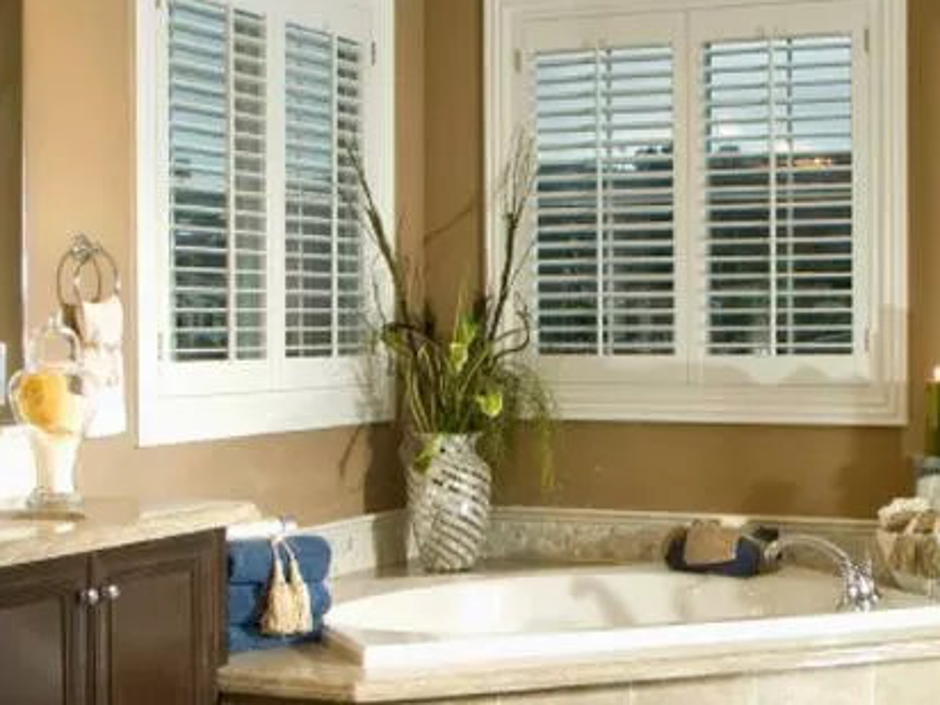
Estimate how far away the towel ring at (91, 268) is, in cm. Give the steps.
Opposite edges: (79, 232), (79, 303)
Actual size ≈ 13.9 cm
Apparent size = 303 − 232 = 71 px
Focal length ≈ 2260 px
Depth = focal length × actual size ÷ apparent size = 2260 × 13.9 ÷ 71 = 442.5 cm
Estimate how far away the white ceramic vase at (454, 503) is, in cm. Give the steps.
Opposite edges: (449, 433), (449, 572)
Actual size ≈ 33.6 cm
Apparent size = 572 − 433 = 139 px
Depth = focal length × actual size ÷ apparent size = 2260 × 33.6 ÷ 139 = 546.3 cm
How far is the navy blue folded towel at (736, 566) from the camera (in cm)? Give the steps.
Opposite edges: (661, 556), (768, 558)
Actual size ≈ 25.1 cm
Apparent size = √((768 − 661)² + (558 − 556)²) = 107 px
Depth = focal length × actual size ÷ apparent size = 2260 × 25.1 ÷ 107 = 530.1 cm
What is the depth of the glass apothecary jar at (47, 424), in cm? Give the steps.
Opposite edges: (53, 314), (61, 509)
Actual size ≈ 34.1 cm
Apparent size = √((61 − 53)² + (509 − 314)²) = 195 px
Depth = focal length × actual size ÷ apparent size = 2260 × 34.1 ÷ 195 = 395.2 cm
